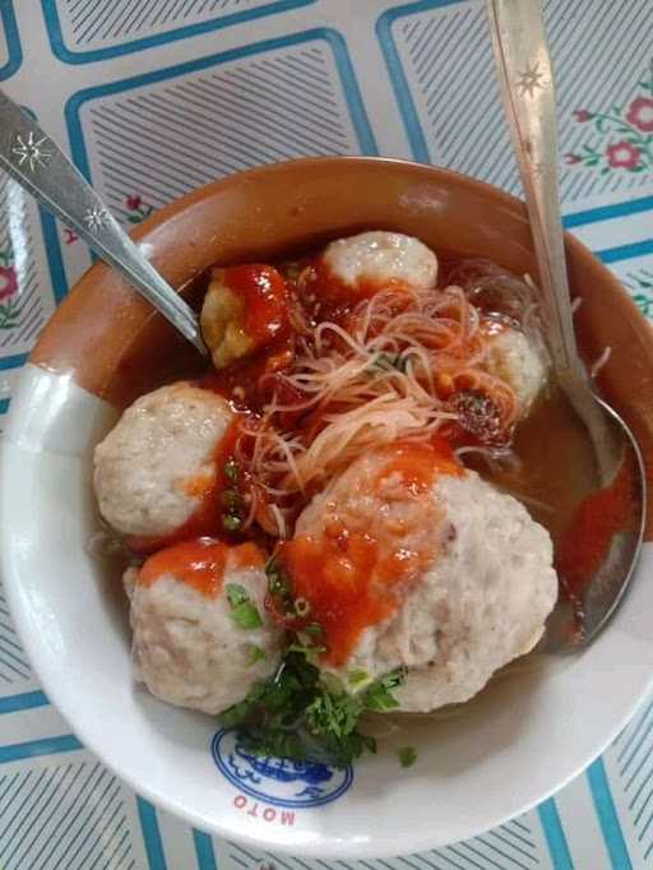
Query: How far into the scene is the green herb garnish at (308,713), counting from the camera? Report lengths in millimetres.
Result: 362 millimetres, roughly.
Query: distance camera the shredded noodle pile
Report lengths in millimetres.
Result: Roughly 391 millimetres from the viewpoint.
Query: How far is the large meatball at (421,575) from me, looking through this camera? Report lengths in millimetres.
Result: Somewhere near 345 millimetres.
